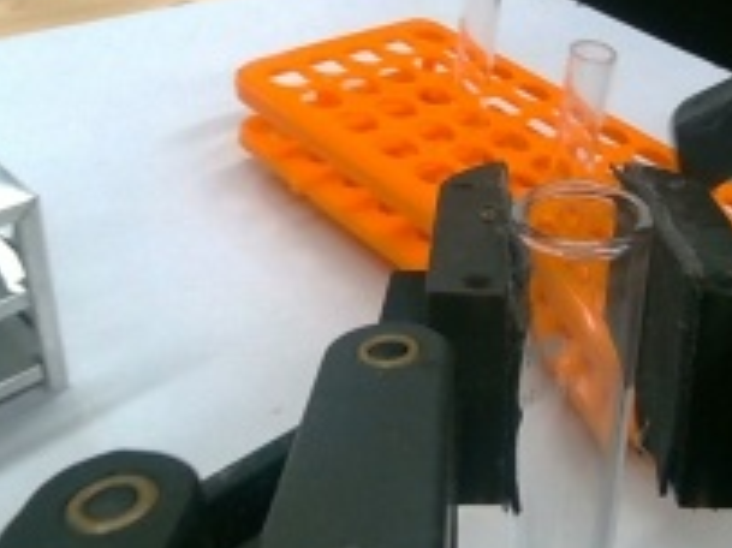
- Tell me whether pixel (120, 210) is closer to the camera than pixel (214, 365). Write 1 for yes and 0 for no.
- 0
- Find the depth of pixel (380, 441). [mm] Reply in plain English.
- The distance from the camera to pixel (380, 441) is 63 mm.
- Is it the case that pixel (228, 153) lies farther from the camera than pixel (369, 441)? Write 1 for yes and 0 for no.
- 1
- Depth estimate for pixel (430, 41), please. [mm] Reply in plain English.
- From the lens, pixel (430, 41) is about 399 mm away.
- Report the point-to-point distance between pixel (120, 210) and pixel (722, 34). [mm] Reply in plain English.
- Going straight from pixel (120, 210) to pixel (722, 34) covers 1040 mm.
